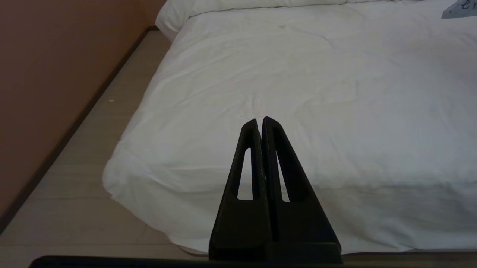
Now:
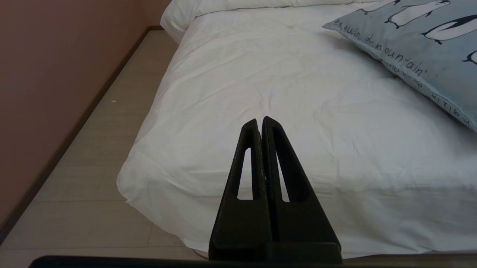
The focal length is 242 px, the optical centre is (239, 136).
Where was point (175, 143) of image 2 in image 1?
[158, 140]
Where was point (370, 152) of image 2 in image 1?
[348, 150]
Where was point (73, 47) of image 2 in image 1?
[71, 47]
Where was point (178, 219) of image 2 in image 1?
[162, 215]
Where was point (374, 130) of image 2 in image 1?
[354, 129]
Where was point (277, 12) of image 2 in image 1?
[270, 12]
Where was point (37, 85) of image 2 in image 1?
[35, 84]
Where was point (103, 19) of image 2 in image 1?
[101, 19]
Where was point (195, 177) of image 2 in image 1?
[176, 173]
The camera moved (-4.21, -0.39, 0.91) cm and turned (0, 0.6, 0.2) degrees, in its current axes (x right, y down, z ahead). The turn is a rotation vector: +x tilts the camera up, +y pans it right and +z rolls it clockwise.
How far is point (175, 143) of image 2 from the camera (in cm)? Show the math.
Match in image 1: (158, 140)
Lens distortion: small
With the camera's turn undone = (158, 140) rotated by (0, -0.6, -0.2) degrees = (155, 140)
Parallax in x = 155 - 175 = -20 px
Pixels from centre = 155 - 239 = -84 px
Depth = (focal length * move right - pixels from centre * move ahead) / parallax = (242 * (-4.21) - (-84) * 0.91) / (-20) = (-1018.82 - (-76.44)) / (-20) = -942.38 / (-20) = 47.1 cm
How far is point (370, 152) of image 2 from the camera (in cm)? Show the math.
Match in image 1: (348, 150)
Lens distortion: small
With the camera's turn undone = (348, 150) rotated by (0, -0.6, -0.2) degrees = (345, 150)
Parallax in x = 345 - 370 = -25 px
Pixels from centre = 345 - 239 = 106 px
Depth = (focal length * move right - pixels from centre * move ahead) / parallax = (242 * (-4.21) - 106 * 0.91) / (-25) = (-1018.82 - 96.46) / (-25) = -1115.28 / (-25) = 44.6 cm
